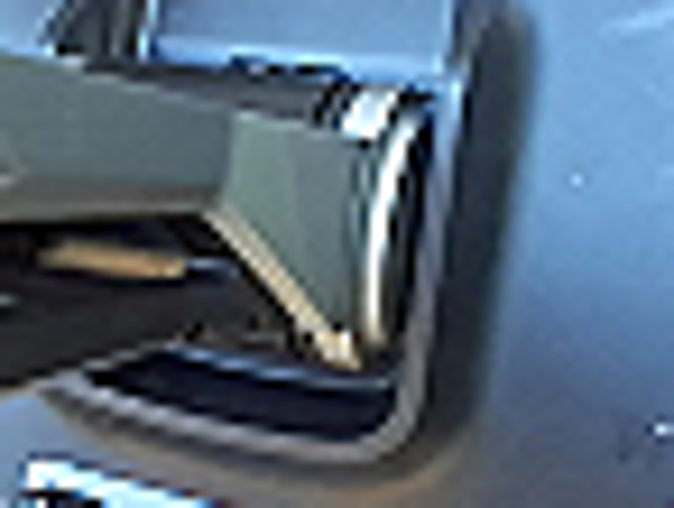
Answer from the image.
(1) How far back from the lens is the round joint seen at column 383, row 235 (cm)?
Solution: about 33.0 centimeters
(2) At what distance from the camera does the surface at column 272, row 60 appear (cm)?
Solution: about 46.1 centimeters
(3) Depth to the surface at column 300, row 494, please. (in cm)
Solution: about 42.1 centimeters
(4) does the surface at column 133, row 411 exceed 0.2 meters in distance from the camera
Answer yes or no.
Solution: yes
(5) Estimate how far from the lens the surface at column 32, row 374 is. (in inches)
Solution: about 7.9 inches
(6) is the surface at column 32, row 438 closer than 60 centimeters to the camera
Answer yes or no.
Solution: yes
